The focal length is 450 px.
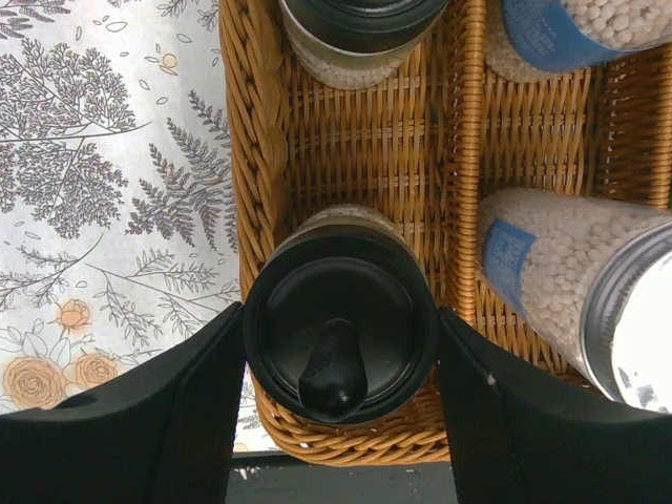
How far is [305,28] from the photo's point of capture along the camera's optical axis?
0.472 ft

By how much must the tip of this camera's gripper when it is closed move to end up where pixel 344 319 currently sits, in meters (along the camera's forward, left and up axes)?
(-0.020, 0.000, 0.001)

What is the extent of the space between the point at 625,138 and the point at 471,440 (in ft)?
0.624

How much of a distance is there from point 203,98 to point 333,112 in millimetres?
73

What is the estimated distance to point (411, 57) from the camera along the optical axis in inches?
9.27

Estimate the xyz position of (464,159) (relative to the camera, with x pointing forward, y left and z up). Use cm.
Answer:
(19.4, -5.6, 4.0)

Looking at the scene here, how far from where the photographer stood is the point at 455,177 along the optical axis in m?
0.222

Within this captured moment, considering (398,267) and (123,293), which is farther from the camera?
(123,293)

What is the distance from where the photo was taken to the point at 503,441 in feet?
0.274

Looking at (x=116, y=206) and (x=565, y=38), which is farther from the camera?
(x=116, y=206)

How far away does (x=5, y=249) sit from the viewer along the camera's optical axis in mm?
271

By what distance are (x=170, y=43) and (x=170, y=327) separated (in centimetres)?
16.2

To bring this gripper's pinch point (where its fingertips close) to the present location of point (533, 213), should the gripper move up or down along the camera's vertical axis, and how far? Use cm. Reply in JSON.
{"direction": "up", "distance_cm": 3.6}

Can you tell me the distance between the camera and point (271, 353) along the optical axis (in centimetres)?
13.3

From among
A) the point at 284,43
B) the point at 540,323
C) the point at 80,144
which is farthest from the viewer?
the point at 80,144

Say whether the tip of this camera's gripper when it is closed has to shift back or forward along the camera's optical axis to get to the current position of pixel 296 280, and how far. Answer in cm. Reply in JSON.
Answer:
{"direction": "back", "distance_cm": 1.8}

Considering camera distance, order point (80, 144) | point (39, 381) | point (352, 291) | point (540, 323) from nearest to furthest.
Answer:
1. point (352, 291)
2. point (540, 323)
3. point (80, 144)
4. point (39, 381)

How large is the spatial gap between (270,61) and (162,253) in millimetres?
129

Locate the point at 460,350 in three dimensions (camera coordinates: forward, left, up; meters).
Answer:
(0.113, -0.032, -0.025)

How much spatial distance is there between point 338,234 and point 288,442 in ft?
0.442

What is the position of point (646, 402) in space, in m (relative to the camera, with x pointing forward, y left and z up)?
(0.111, -0.079, -0.038)

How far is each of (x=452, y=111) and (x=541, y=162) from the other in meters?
0.062

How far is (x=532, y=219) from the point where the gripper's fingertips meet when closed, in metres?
0.085

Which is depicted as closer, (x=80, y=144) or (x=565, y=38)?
(x=565, y=38)

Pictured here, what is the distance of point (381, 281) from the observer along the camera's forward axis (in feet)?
0.421

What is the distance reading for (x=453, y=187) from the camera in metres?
0.222

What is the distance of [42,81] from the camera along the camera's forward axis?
250mm
